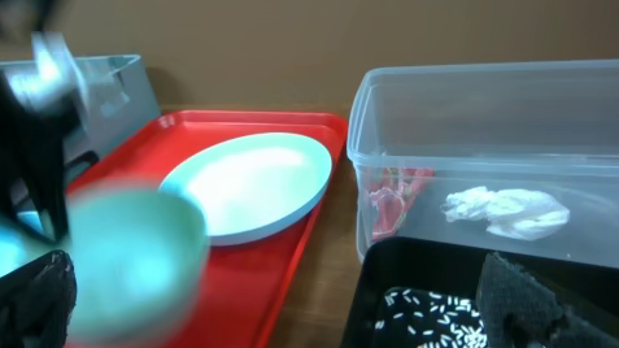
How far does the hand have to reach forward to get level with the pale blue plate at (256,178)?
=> 32.9 cm.
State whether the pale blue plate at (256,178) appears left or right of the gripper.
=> Left.
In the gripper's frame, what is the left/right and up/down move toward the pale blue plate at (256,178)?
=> 2.5 cm to the left, then 18.6 cm down.
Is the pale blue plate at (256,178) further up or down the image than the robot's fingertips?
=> Up.
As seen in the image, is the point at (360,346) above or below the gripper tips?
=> Below.
